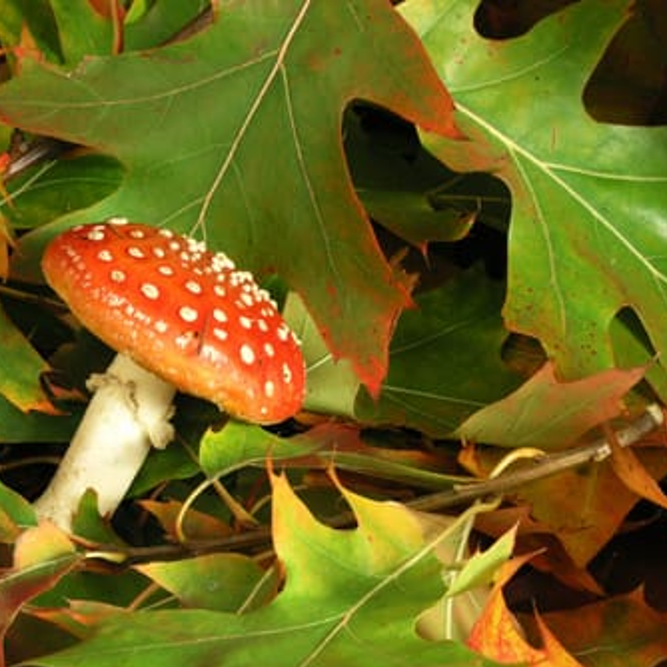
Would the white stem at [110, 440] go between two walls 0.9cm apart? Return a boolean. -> False
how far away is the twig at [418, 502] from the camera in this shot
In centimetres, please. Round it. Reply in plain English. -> The camera sees the twig at [418, 502] at a depth of 54cm.
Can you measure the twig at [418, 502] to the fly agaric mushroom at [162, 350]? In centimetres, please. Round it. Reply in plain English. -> The estimated distance from the fly agaric mushroom at [162, 350] to the twig at [418, 502] is 7cm.
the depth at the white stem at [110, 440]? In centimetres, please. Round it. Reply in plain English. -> The range from the camera to the white stem at [110, 440] is 57cm.
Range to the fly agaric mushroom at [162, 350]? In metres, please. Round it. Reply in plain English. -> From where the picture was taken, the fly agaric mushroom at [162, 350] is about 0.53m away.
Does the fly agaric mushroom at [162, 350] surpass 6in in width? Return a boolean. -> False
